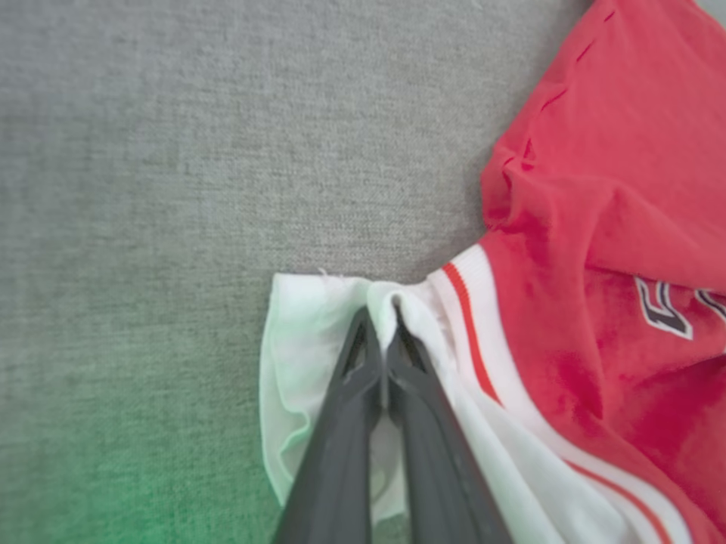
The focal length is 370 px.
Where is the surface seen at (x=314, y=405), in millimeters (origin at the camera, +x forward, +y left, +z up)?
(86, 11, -30)

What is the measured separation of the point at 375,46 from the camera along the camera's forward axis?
117 mm

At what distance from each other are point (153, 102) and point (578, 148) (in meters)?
0.133

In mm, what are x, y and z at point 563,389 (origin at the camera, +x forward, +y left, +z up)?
(97, -54, -31)

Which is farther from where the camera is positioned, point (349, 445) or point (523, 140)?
point (523, 140)

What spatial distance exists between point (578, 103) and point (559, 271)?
0.072 meters

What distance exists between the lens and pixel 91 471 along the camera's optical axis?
0.253 ft

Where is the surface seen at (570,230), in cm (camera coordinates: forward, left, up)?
(9.9, -5.8, 1.2)

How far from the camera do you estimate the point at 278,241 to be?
0.314ft

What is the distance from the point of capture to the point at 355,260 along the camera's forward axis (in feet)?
0.326

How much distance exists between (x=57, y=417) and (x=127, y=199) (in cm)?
4.9

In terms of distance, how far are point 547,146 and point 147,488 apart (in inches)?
5.68

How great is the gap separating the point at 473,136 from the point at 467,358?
0.236 feet

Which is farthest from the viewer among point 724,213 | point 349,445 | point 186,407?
point 724,213

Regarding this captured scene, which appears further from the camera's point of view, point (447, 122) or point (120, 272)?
point (447, 122)

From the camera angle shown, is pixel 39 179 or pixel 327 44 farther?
pixel 327 44

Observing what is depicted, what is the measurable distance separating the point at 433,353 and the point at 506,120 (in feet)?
0.288

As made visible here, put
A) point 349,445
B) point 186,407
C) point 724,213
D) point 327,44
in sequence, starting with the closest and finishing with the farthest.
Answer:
point 349,445, point 186,407, point 327,44, point 724,213

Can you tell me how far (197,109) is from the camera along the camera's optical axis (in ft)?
0.323

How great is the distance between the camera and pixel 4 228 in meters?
0.082

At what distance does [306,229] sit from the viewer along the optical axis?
0.098 meters

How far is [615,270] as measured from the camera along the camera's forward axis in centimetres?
11.4

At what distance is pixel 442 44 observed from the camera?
4.90 inches
